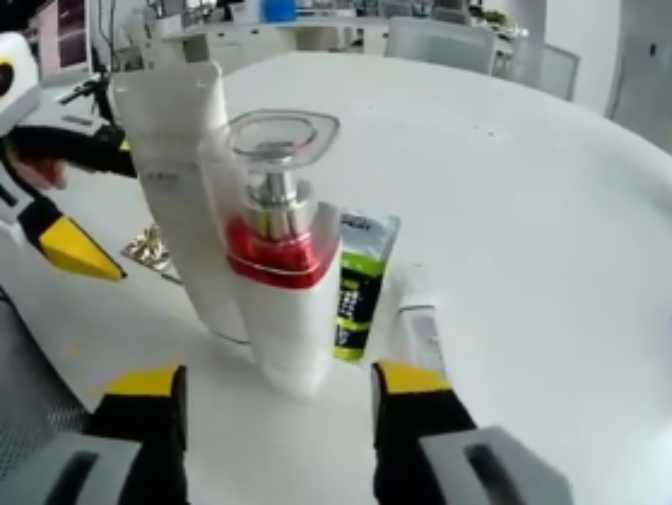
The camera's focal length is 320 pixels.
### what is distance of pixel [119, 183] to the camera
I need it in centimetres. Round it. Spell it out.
thirty-seven centimetres

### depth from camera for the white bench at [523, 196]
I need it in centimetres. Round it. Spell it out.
thirty-five centimetres

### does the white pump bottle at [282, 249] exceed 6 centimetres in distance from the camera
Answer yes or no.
yes

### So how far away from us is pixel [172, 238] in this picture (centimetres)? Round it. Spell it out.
thirteen centimetres

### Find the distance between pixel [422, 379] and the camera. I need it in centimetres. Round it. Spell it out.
nine centimetres

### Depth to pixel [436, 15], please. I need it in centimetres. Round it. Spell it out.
two hundred seventy-nine centimetres

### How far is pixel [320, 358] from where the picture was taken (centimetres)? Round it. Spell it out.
sixteen centimetres

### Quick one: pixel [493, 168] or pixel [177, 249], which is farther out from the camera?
pixel [493, 168]

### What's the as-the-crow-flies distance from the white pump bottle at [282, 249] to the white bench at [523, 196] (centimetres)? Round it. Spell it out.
thirty-seven centimetres

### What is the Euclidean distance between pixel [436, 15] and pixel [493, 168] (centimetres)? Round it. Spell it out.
three hundred sixty-four centimetres

